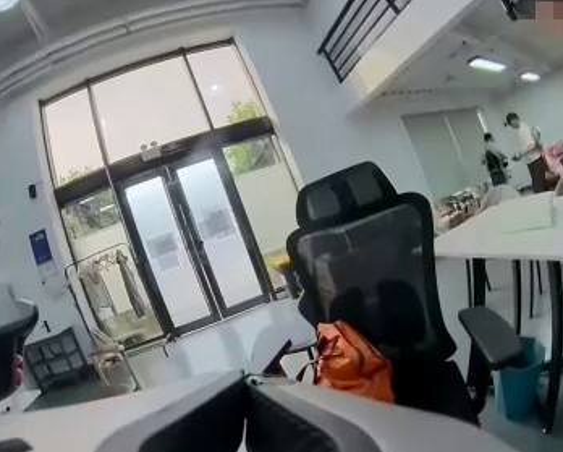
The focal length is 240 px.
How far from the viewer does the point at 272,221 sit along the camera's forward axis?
12.325ft

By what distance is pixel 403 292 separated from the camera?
776mm

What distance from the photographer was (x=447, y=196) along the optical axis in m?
4.441

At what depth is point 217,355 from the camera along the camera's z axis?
90.19 inches

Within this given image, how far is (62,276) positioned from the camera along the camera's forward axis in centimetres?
249.5

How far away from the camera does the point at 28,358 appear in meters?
2.078

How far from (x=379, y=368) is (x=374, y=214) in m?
0.498

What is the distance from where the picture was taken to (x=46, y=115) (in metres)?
2.811

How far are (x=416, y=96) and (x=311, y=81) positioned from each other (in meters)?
2.278

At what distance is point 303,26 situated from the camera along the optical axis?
12.902 ft

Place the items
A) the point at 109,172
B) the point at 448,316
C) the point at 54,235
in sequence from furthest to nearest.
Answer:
the point at 109,172
the point at 54,235
the point at 448,316

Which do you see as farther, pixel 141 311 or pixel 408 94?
pixel 408 94

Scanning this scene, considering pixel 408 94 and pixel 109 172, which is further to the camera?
pixel 408 94

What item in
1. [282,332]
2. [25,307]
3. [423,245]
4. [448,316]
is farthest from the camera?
[448,316]

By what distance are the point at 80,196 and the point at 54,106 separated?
180.1 cm

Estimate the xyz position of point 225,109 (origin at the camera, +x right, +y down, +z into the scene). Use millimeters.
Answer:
(-851, -1896, 3719)

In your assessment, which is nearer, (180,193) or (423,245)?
(423,245)

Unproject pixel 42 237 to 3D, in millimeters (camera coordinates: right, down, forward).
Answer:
(-3293, 77, 2452)

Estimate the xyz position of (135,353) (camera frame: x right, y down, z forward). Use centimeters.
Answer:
(-207.5, 183.4, 282.4)

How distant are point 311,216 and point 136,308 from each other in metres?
2.631

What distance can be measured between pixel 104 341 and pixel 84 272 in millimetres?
976

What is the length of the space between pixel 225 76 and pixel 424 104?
3822 mm

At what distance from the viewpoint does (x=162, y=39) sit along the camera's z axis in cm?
319.4
